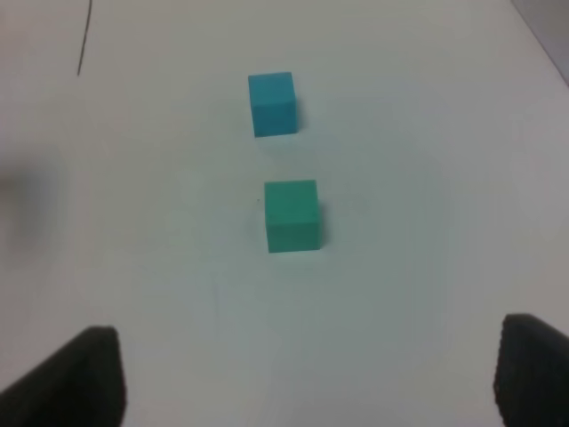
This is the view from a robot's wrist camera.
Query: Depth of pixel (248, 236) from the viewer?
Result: 44 cm
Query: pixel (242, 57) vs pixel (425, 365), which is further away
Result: Pixel (242, 57)
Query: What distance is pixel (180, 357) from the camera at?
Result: 37 cm
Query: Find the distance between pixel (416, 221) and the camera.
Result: 44 cm
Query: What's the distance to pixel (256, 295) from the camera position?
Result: 40 cm
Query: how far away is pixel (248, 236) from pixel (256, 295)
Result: 6 cm
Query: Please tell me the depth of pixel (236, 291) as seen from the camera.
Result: 40 cm
